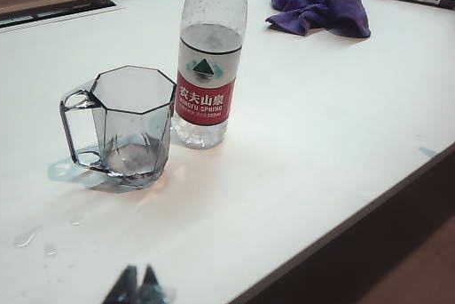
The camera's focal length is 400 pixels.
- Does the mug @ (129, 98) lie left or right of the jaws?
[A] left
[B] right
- [A]
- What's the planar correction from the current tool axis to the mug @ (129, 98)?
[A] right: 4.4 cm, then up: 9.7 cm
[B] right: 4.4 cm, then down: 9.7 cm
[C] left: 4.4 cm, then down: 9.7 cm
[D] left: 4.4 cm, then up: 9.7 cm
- [C]
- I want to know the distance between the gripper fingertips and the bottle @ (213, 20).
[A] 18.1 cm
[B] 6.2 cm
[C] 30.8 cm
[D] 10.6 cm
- [C]
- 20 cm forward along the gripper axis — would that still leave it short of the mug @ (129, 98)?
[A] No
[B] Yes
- [B]
